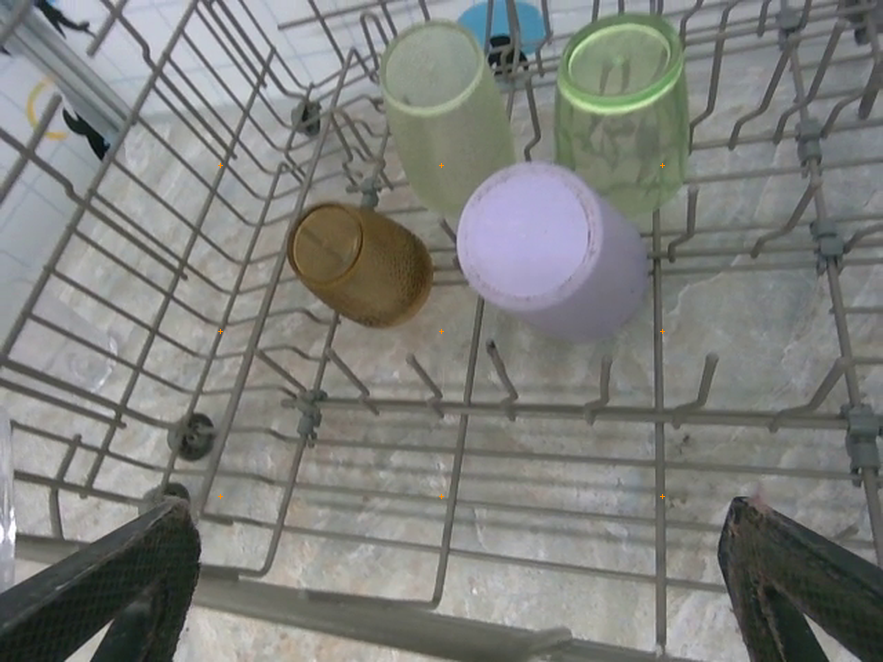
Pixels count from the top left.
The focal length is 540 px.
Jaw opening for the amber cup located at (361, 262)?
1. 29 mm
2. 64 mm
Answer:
2.
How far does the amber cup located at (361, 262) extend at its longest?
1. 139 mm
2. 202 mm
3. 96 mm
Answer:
3.
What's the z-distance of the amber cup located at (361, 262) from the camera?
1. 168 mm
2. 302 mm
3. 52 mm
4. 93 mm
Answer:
2.
